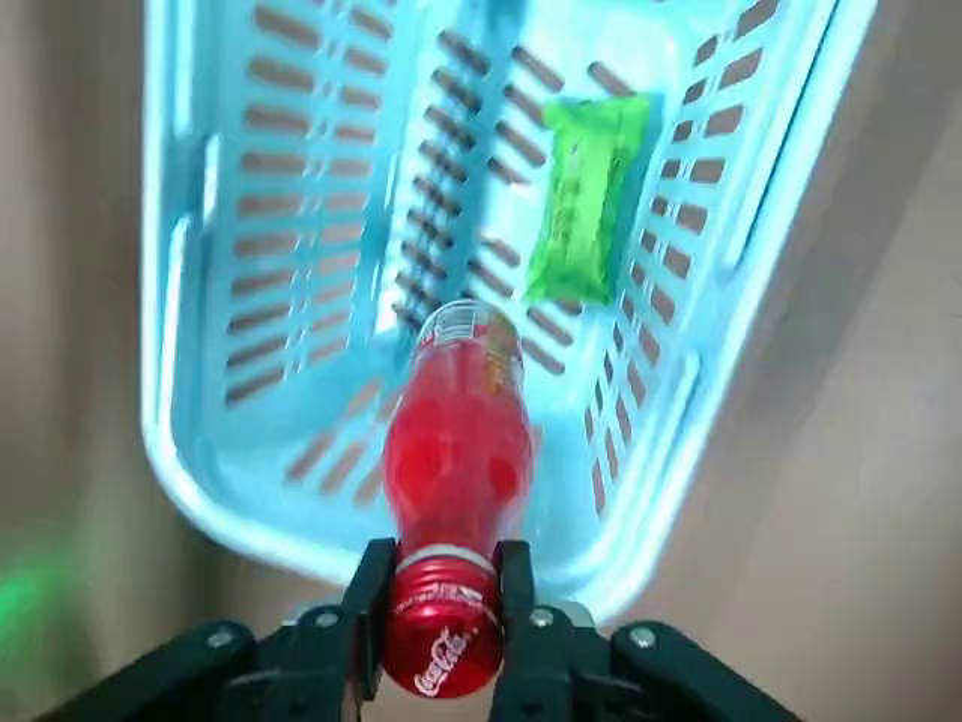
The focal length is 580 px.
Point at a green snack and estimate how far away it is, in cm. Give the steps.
Pixel: (589, 194)
Edge pixels: (577, 300), (598, 101)
Size in the image = sqrt((598 - 577)^2 + (300 - 101)^2) = 200 px
True size: about 11.7 cm
Distance from the camera = focal length * true size / size in the image = 580 * 11.7 / 200 = 33.9 cm
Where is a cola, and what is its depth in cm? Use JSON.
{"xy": [454, 436], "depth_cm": 16.6}
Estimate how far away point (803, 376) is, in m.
0.377
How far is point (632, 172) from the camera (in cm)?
34.8
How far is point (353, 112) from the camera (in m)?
0.326
